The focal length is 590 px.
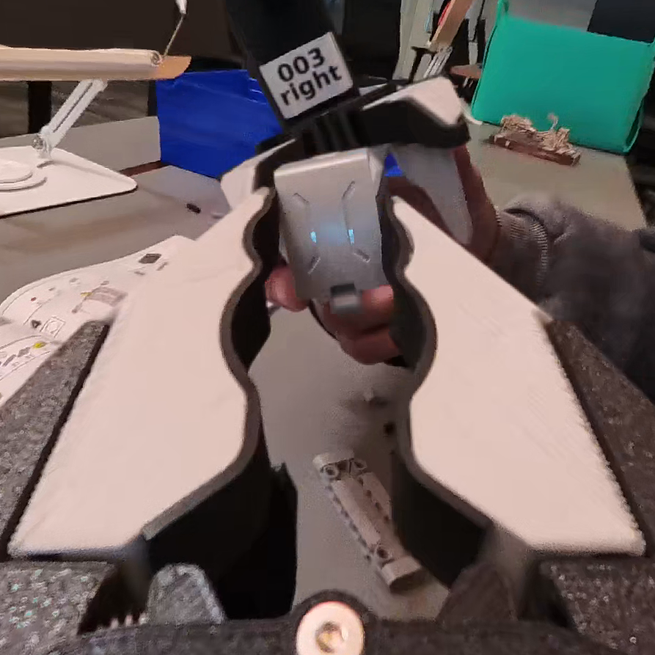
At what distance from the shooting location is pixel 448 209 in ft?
0.688

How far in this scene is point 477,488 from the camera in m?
0.071

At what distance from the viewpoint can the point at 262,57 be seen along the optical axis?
270 millimetres

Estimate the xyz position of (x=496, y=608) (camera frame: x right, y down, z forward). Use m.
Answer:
(0.017, 0.027, 0.061)

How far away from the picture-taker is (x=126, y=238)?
19.77 inches

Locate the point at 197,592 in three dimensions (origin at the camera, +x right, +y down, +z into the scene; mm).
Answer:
(-13, 25, 62)

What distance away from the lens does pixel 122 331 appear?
93 millimetres

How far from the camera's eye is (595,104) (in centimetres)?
137.0

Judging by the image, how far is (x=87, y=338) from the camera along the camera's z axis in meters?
0.092

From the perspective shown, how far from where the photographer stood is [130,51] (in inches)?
19.65

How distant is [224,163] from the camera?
66.6cm
